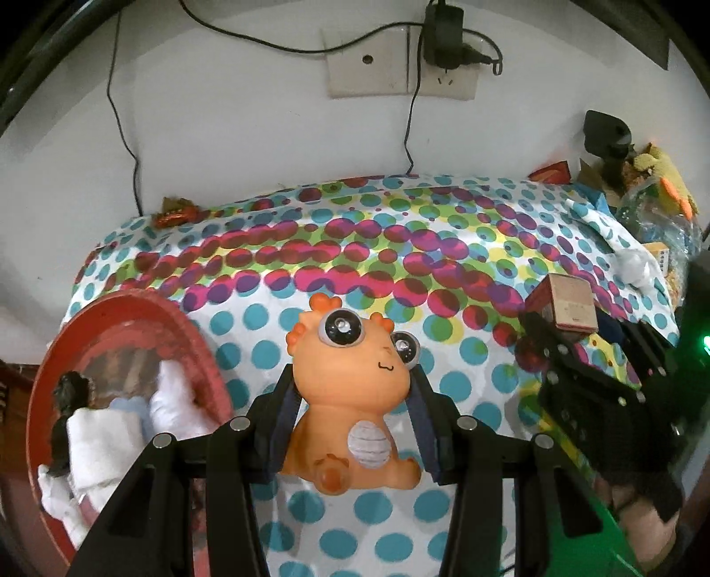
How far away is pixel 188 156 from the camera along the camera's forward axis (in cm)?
25.3

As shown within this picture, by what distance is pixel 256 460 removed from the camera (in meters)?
0.066

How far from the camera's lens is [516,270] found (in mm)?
237

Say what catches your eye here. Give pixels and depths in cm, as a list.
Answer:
- orange toy dragon (350,399): 9.1 cm
- spotted table (399,249): 25.6 cm
- red basin (195,337): 17.1 cm

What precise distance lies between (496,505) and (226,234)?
32.5 centimetres

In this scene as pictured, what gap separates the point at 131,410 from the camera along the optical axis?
5.33 inches

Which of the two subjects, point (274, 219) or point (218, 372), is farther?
point (274, 219)

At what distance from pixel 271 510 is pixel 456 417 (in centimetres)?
14.6

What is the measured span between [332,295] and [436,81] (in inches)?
10.16

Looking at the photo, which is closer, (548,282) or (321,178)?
(548,282)

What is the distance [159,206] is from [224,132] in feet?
0.496

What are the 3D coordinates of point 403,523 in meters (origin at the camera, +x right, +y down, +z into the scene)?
(0.032, 0.142, 0.131)

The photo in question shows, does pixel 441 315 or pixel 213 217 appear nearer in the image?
pixel 441 315

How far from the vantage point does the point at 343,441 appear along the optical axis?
8.4 centimetres

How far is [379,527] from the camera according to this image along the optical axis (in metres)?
0.130

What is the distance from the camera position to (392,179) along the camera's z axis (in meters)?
0.317

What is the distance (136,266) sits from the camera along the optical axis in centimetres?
25.0

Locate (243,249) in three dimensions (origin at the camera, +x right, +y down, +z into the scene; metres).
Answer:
(-0.116, -0.055, 0.268)
